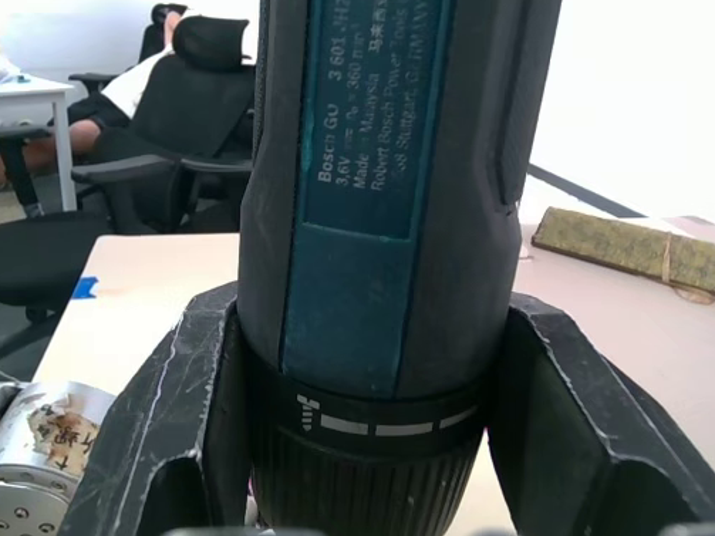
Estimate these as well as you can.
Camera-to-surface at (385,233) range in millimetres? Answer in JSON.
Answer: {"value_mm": 61}
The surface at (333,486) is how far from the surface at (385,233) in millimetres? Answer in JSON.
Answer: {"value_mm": 36}
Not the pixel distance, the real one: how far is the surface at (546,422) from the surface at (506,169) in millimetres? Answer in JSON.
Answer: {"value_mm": 30}
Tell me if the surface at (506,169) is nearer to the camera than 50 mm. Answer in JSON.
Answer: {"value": false}
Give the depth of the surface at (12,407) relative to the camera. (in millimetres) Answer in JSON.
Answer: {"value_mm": 227}
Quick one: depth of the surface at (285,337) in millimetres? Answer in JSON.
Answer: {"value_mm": 69}
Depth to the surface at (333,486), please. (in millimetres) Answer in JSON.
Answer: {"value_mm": 76}
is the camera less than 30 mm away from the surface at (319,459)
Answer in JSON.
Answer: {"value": false}
